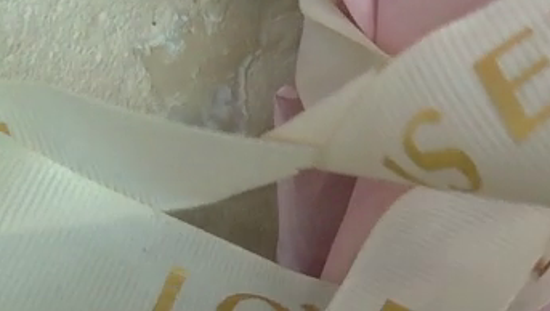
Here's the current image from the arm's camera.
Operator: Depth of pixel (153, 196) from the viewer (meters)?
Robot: About 0.129 m from the camera.
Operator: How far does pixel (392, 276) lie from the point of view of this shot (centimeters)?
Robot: Somewhere near 9.0 cm.
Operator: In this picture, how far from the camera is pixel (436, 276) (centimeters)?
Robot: 8.8 cm.
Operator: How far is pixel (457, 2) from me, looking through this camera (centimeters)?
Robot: It's 9.7 cm away.
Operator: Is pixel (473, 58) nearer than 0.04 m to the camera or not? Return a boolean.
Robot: False
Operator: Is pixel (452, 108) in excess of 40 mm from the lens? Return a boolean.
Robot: True
